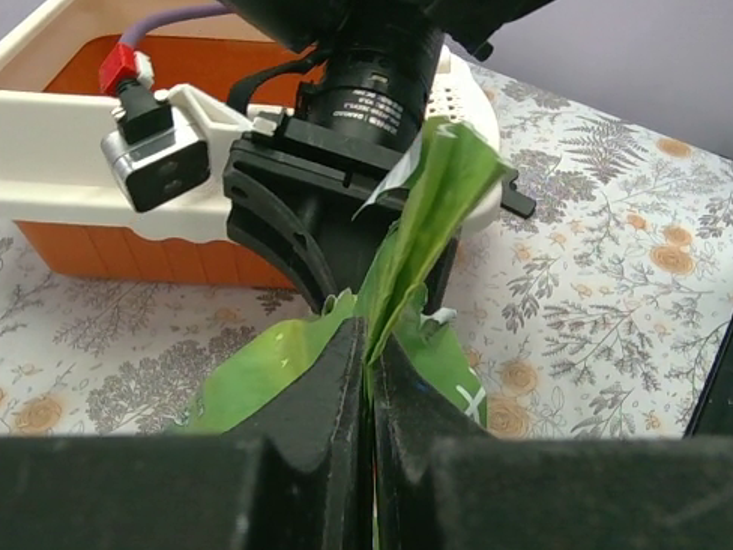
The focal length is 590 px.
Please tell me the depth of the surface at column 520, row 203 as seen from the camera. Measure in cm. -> 57.9 cm
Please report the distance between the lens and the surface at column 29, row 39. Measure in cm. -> 42.8 cm
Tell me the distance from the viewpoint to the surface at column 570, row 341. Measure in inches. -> 18.3 in
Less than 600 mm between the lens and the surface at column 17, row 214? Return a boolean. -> true
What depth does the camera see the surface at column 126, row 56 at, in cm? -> 25.1 cm
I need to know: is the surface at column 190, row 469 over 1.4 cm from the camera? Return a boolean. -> true
